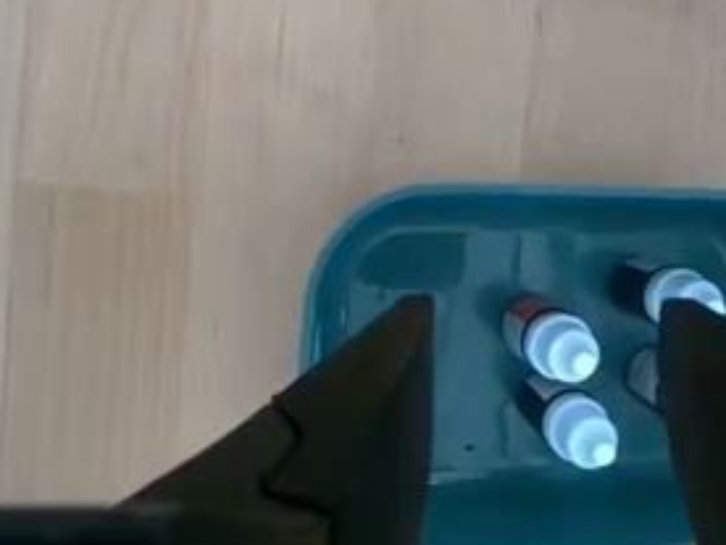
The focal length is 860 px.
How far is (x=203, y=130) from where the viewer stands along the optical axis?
0.245 meters

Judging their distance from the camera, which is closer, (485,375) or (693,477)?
(693,477)

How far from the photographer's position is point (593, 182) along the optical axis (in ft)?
0.848

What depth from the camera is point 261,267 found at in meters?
0.253

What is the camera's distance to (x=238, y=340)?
25.5 cm

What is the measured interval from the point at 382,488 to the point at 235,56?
0.621 feet

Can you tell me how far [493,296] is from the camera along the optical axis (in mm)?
258

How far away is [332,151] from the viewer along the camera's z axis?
0.250m

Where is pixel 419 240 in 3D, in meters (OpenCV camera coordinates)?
(0.017, -0.010, 0.253)

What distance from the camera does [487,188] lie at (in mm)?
199

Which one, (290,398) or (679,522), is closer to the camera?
(290,398)

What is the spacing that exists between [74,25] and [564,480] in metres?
0.195

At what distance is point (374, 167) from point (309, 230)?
1.04 inches

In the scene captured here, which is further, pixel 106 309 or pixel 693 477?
pixel 106 309

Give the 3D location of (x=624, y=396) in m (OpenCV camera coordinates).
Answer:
(0.083, 0.039, 0.267)

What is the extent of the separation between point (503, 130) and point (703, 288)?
0.075m

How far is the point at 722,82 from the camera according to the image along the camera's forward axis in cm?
25.8

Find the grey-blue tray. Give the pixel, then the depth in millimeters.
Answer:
[424, 259], 254 millimeters
